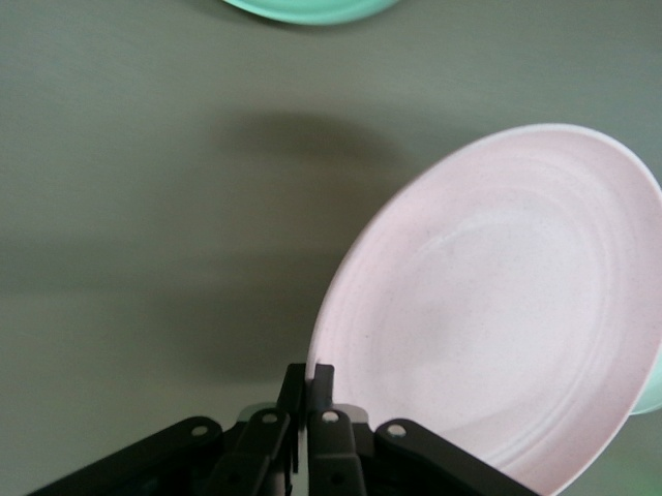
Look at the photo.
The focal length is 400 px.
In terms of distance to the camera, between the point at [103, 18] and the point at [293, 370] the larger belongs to the point at [103, 18].
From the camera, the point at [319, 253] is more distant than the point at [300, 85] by 4 cm.
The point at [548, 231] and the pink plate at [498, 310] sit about 4 cm from each other.
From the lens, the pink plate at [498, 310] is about 20 cm away.
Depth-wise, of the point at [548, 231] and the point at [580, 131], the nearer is the point at [580, 131].
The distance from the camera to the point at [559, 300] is 20 cm.
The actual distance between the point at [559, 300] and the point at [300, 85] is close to 19 cm.
